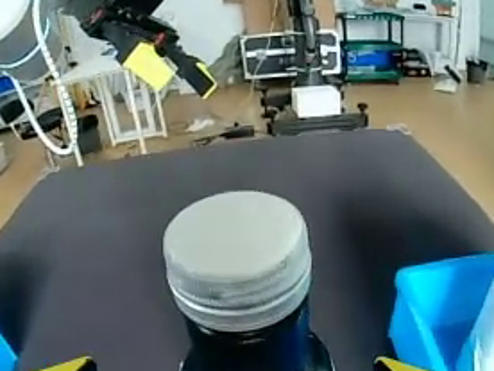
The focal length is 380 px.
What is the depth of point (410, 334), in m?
0.237
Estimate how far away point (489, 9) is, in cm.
330.6
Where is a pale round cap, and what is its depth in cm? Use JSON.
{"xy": [238, 253], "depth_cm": 9.4}
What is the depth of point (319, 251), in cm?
39.4
